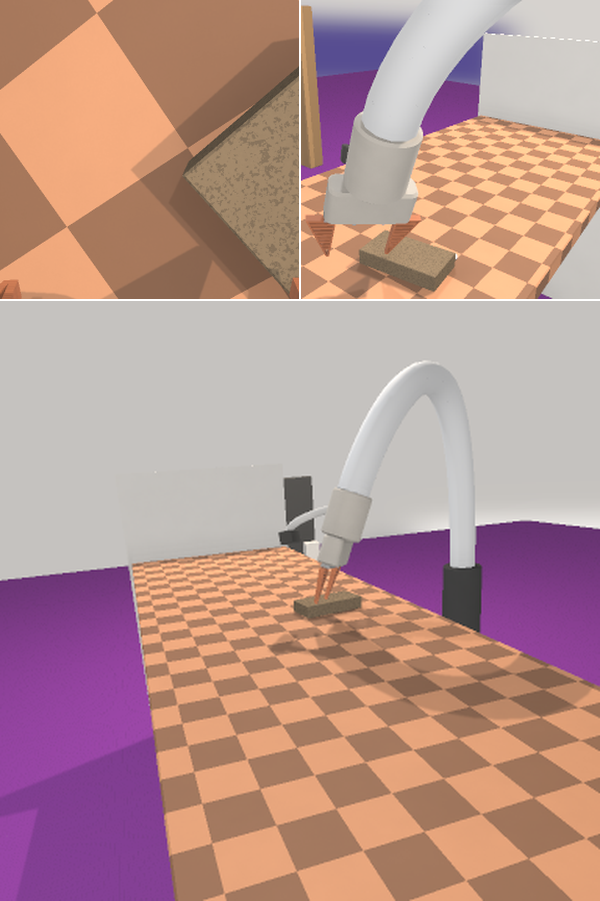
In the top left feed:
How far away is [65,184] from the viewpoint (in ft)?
0.484

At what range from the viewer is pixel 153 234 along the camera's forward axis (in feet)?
0.475

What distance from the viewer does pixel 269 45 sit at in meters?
0.128

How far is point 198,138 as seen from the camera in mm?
137

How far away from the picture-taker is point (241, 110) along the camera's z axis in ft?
0.436

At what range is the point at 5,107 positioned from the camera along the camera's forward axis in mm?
147

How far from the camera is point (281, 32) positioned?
0.127 m
